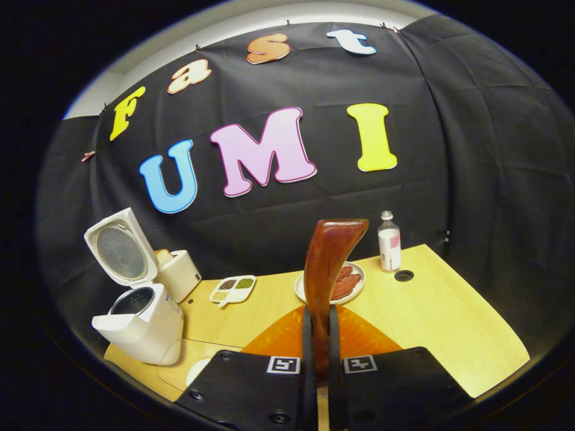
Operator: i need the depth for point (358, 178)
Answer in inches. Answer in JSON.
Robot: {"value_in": 24.7}
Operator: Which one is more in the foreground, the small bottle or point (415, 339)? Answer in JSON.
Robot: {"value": "point (415, 339)"}
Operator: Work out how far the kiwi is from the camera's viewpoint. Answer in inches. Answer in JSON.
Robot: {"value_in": null}
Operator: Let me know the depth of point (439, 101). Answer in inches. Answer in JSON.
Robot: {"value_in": 18.0}
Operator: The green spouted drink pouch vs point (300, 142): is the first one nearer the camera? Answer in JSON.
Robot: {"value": null}
